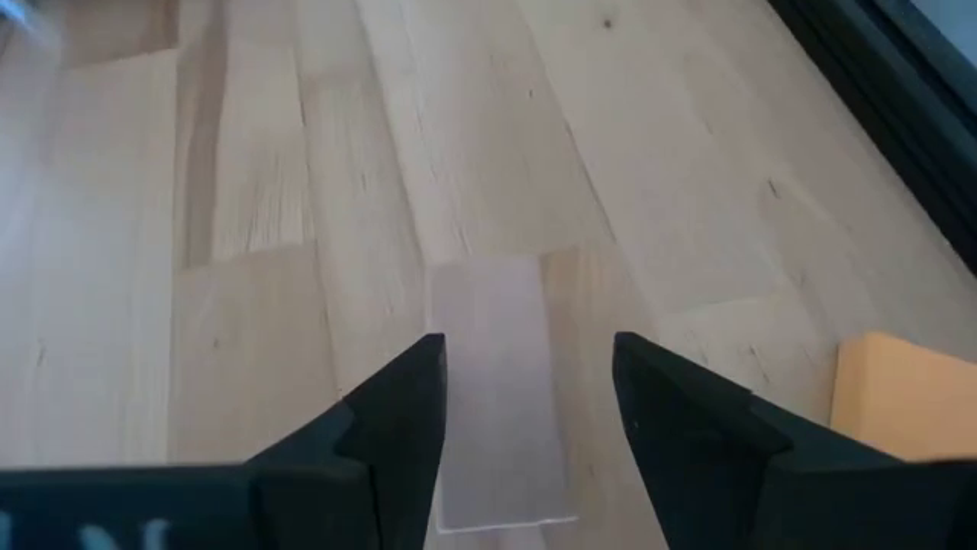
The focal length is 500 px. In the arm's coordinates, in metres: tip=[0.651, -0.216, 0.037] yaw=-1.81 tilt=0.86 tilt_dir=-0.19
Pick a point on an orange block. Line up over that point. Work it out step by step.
Orange block: pixel (901, 405)
Where the gripper would land: (531, 398)
Error right in the picture ~ 0.090 m
Error up in the picture ~ -0.006 m
Picture right, in the arm's axes = (cos(yaw), sin(yaw)) = (cos(-1.81), sin(-1.81)) = (-0.237, -0.972)
Picture up, in the arm's axes = (-sin(yaw), cos(yaw)) = (0.972, -0.237)
Move = error right * picture right + error up * picture up = 0.090 * (-0.237, -0.972) + (-0.006) * (0.972, -0.237) = (-0.027, -0.086) m
Goal = tip + move = (0.651, -0.216) + (-0.027, -0.086) = (0.624, -0.302) m
Distance to move = sqrt((-0.027)**2 + (-0.086)**2) = 0.090 m
Lined up to begin with (within 0.02 m)? 0.090 >= 0.02, so no
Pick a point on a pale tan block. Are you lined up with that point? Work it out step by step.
Pale tan block: pixel (496, 388)
Where the gripper would land: (531, 398)
Error right in the picture ~ -0.010 m
Error up in the picture ~ 0.003 m
Picture right, in the arm's axes = (cos(yaw), sin(yaw)) = (cos(-1.81), sin(-1.81)) = (-0.237, -0.972)
Picture up, in the arm's axes = (-sin(yaw), cos(yaw)) = (0.972, -0.237)
Move = error right * picture right + error up * picture up = -0.010 * (-0.237, -0.972) + 0.003 * (0.972, -0.237) = (0.005, 0.009) m
Goal = tip + move = (0.651, -0.216) + (0.005, 0.009) = (0.656, -0.207) m
Distance to move = sqrt(0.005**2 + 0.009**2) = 0.010 m
Lined up (within 0.02 m)? 0.010 < 0.02, so yes
